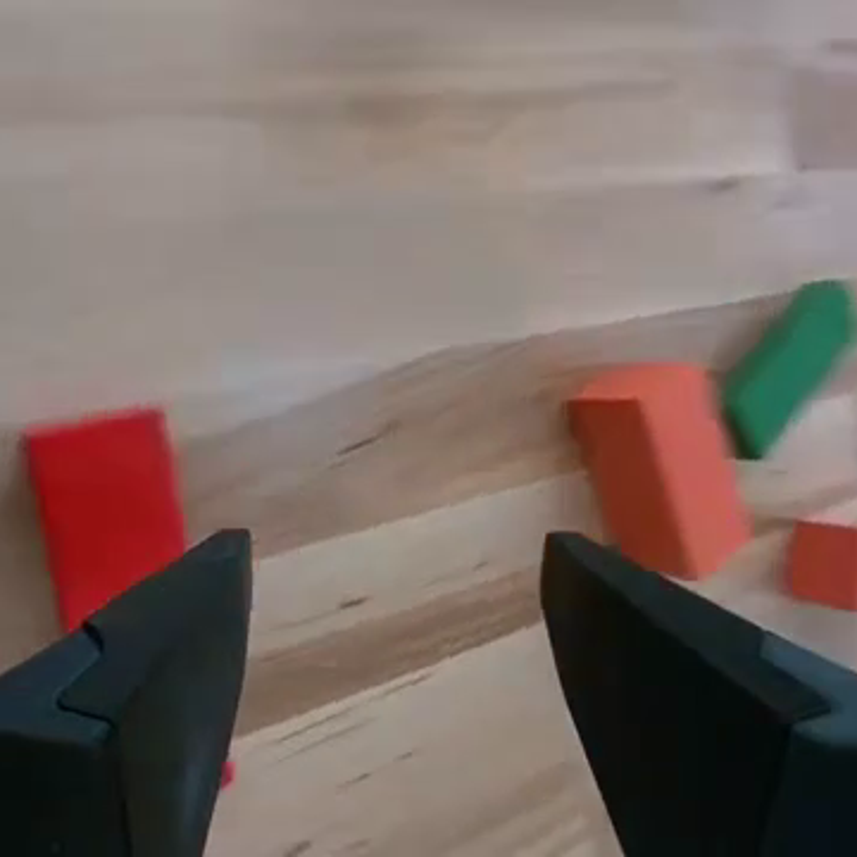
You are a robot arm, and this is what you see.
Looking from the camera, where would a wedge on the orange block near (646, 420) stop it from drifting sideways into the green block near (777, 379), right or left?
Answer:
right
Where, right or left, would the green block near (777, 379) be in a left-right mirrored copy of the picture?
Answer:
left
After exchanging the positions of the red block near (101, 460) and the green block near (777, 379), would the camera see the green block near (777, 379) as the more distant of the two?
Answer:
no
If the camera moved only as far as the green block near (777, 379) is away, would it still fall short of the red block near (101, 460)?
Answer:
no
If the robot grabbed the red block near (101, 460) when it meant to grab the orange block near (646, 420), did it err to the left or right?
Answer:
left
